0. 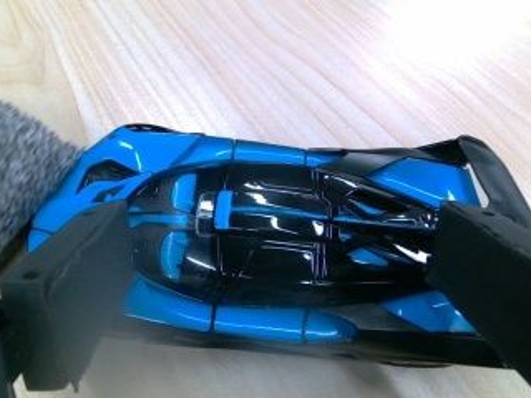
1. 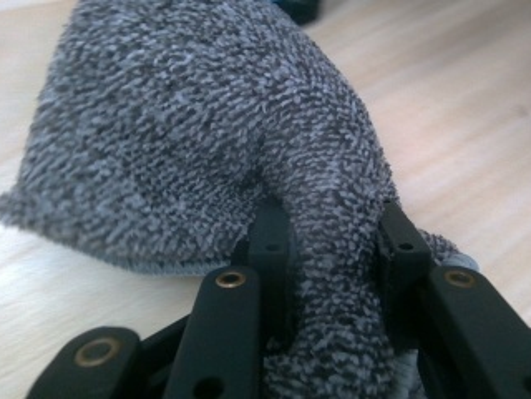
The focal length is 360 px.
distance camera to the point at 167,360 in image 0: 11 cm
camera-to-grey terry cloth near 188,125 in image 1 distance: 8 cm
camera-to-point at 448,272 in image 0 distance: 8 cm
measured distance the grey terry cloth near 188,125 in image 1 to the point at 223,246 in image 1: 3 cm
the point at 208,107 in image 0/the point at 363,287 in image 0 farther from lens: the point at 208,107 in image 0
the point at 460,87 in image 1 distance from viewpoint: 14 cm
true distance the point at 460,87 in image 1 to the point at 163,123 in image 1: 12 cm
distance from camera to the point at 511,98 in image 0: 18 cm
